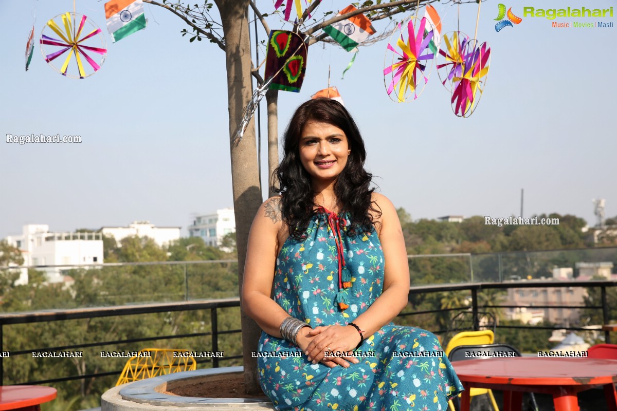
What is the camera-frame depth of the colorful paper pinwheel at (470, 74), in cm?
287.5
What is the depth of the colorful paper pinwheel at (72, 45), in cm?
256.8
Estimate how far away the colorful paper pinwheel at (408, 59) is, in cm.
275.4
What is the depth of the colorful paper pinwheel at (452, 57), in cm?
286.7
